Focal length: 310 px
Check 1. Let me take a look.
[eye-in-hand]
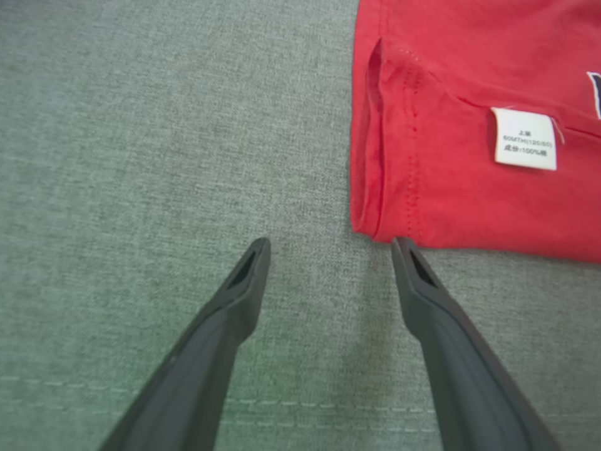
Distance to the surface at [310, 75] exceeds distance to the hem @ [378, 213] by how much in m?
The extra depth of the surface at [310, 75] over the hem @ [378, 213] is 0.030m.
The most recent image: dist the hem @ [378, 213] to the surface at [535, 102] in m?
The hem @ [378, 213] and the surface at [535, 102] are 0.100m apart.
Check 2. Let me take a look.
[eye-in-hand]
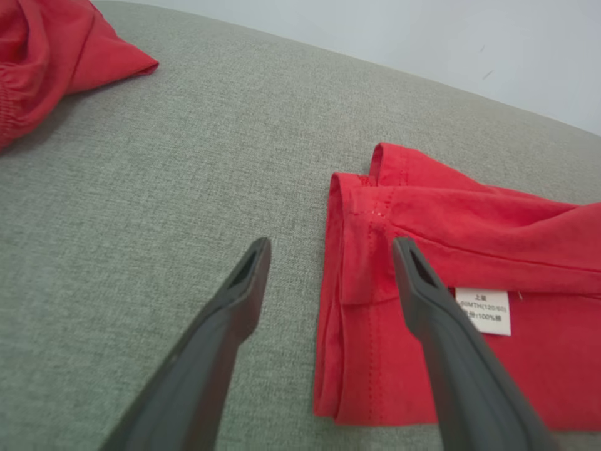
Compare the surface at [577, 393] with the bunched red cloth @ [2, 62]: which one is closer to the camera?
Of the surface at [577, 393] and the bunched red cloth @ [2, 62], the shallower in depth is the surface at [577, 393].
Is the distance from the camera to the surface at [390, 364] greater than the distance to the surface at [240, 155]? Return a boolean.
false
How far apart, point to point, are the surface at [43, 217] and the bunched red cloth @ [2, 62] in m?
Going straight from the surface at [43, 217] to the bunched red cloth @ [2, 62] covers 0.078m.
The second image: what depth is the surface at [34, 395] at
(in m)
Looking through the camera, the surface at [34, 395] is about 0.105m away.
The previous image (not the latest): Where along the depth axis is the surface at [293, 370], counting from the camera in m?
The range from the camera to the surface at [293, 370] is 0.096m.
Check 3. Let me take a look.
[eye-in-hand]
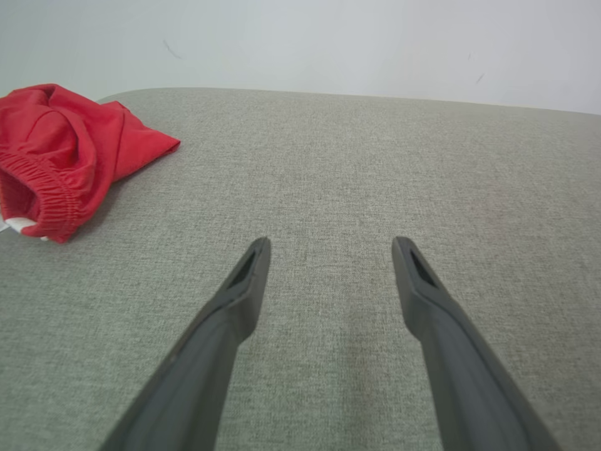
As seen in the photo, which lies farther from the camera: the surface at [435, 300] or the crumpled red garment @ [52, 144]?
Between the surface at [435, 300] and the crumpled red garment @ [52, 144], the more distant from the lens is the crumpled red garment @ [52, 144].
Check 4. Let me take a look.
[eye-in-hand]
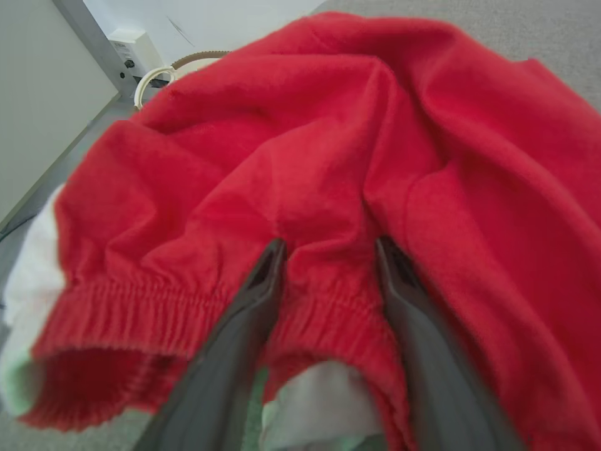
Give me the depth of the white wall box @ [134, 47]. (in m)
From the look of it, the white wall box @ [134, 47] is 0.578m from the camera.
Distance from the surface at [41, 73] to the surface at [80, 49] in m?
A string stretched from the surface at [80, 49] to the surface at [41, 73] would measure 0.087m.
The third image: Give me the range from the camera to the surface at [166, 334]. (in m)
The image puts the surface at [166, 334] at a depth of 0.157m.
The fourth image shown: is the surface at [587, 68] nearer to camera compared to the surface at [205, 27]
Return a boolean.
true
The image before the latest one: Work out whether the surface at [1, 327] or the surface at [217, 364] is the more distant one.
Ranking the surface at [1, 327] and the surface at [217, 364] by depth, the farther comes out as the surface at [1, 327].
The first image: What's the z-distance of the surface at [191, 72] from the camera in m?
The distance from the camera to the surface at [191, 72] is 0.124m.
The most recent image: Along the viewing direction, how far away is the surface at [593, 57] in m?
From where the picture was taken, the surface at [593, 57] is about 0.134m away.
